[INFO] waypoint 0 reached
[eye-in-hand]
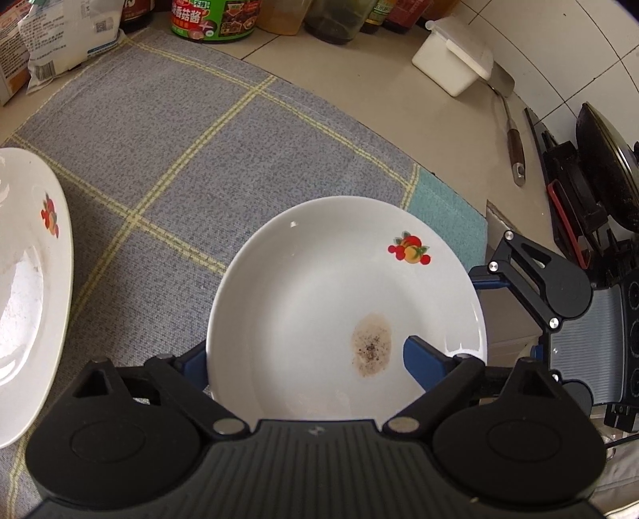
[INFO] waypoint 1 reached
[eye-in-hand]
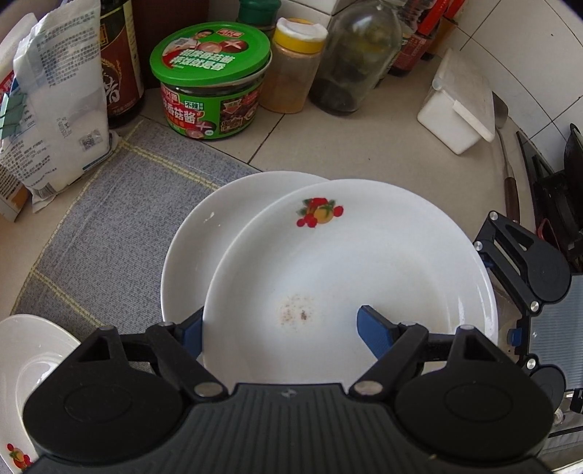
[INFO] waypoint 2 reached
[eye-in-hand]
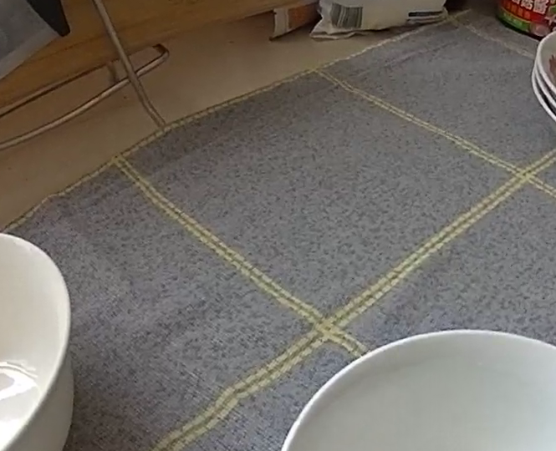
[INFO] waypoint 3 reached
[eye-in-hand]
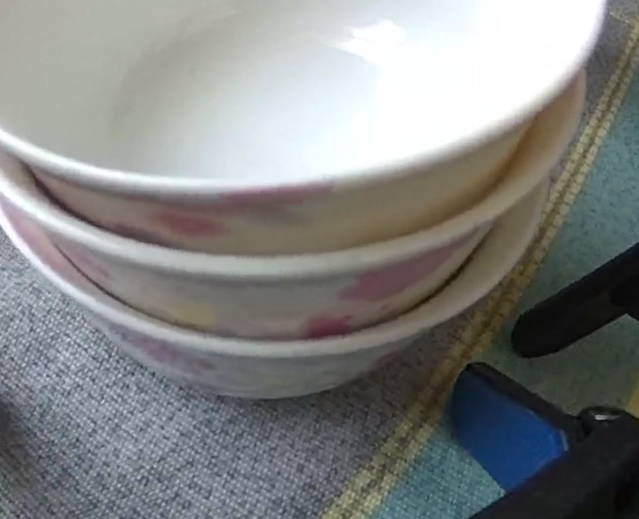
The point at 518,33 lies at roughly 0.123 meters from the camera.
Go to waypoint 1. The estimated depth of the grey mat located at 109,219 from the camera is 0.192 meters.
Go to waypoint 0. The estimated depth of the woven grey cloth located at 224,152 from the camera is 0.190 meters.
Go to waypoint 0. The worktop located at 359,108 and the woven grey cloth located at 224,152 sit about 0.148 meters from each other.
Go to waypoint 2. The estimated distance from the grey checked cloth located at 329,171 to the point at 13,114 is 0.227 meters.
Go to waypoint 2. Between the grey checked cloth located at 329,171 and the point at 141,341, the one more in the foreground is the point at 141,341.
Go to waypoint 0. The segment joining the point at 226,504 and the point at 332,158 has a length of 0.228 meters.
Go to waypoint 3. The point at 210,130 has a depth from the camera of 0.145 meters.
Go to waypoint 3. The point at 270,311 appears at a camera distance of 0.097 meters.
